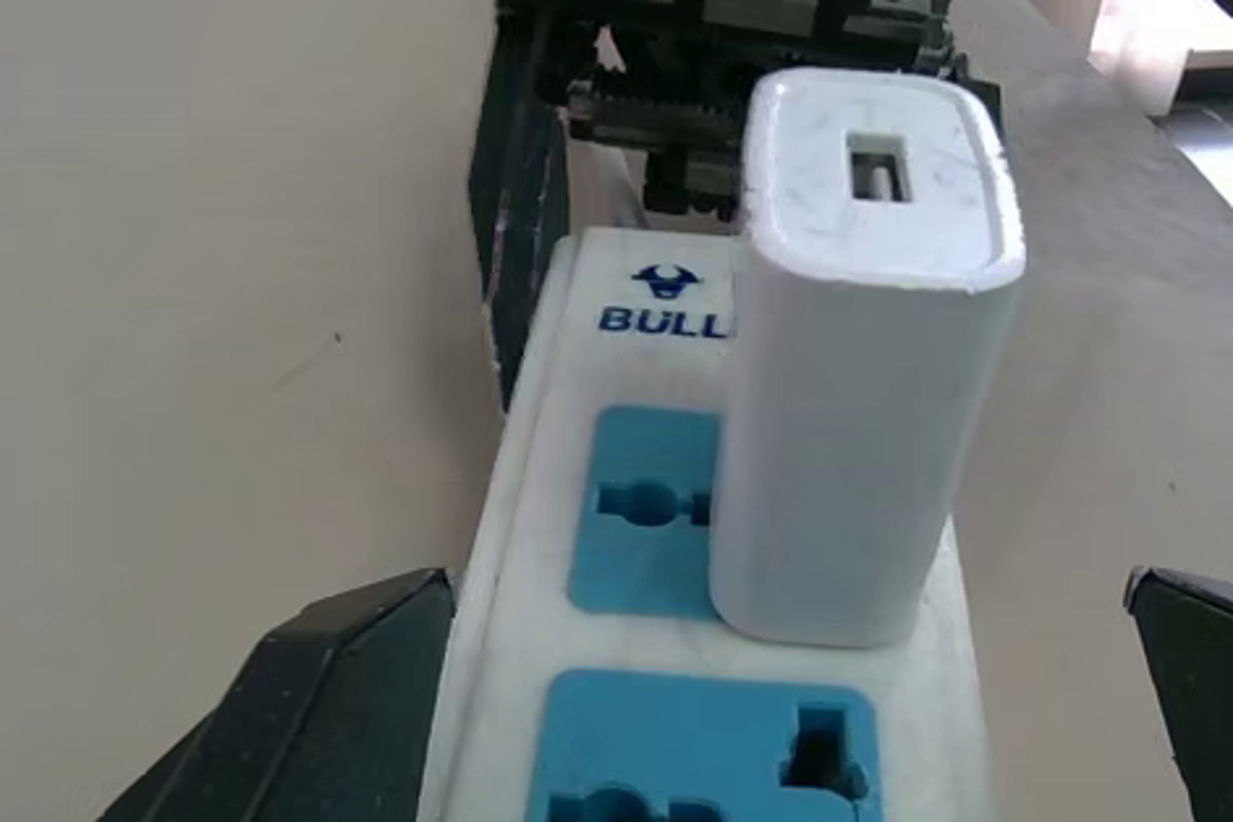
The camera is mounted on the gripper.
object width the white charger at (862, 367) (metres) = 0.024
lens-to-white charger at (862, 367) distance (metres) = 0.094
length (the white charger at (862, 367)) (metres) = 0.064
